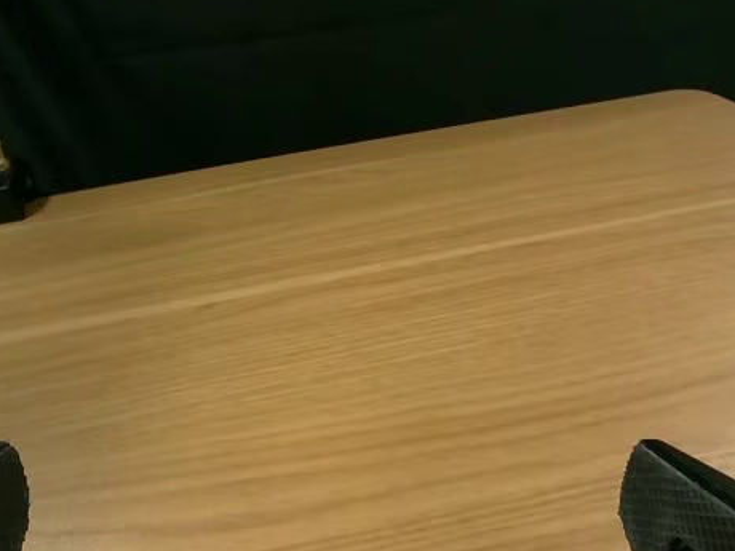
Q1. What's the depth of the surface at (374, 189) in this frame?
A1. 53.2 centimeters

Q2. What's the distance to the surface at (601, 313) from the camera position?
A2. 36.9 centimeters

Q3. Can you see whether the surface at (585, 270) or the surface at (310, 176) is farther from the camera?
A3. the surface at (310, 176)

